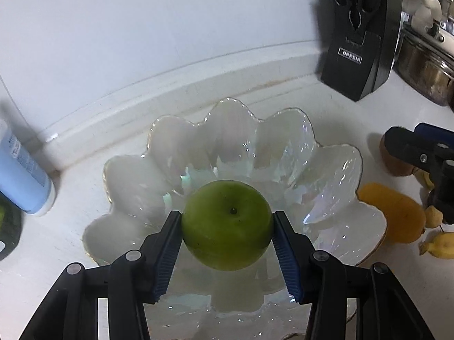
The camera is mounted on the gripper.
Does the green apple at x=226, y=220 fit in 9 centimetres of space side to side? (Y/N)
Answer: Y
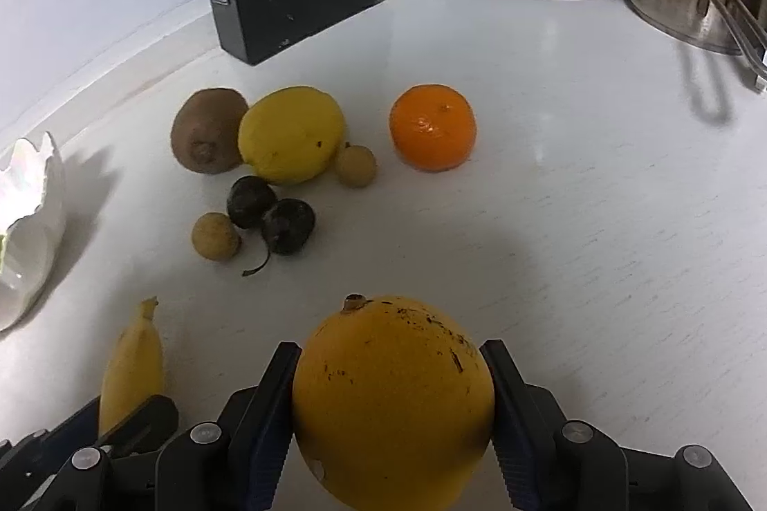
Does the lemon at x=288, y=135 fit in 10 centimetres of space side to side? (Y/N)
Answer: Y
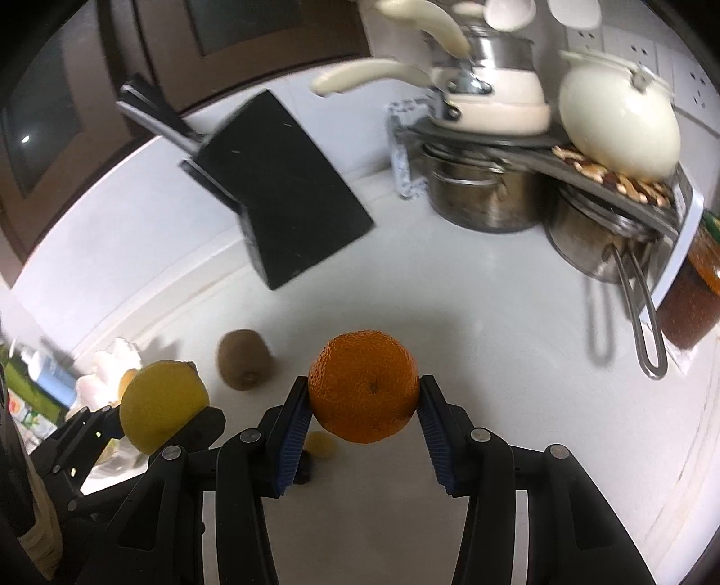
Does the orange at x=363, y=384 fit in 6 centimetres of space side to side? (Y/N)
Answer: Y
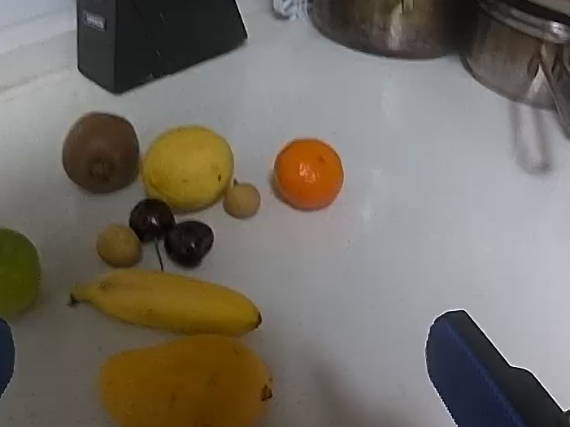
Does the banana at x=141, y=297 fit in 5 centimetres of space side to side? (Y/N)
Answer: Y
